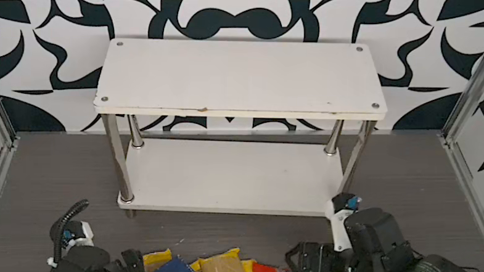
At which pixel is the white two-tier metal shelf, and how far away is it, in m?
(262, 127), 1.269 m
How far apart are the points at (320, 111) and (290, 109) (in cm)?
5.0
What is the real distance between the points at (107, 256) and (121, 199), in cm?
39.1
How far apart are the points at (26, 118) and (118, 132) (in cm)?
47.5
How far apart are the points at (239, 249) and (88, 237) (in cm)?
35.6
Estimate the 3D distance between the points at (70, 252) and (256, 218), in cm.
53.5
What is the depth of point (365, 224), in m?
0.621
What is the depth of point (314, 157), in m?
1.124
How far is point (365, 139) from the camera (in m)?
0.835
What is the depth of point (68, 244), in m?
0.681
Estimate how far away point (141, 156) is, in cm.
112.8
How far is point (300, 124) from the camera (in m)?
1.271
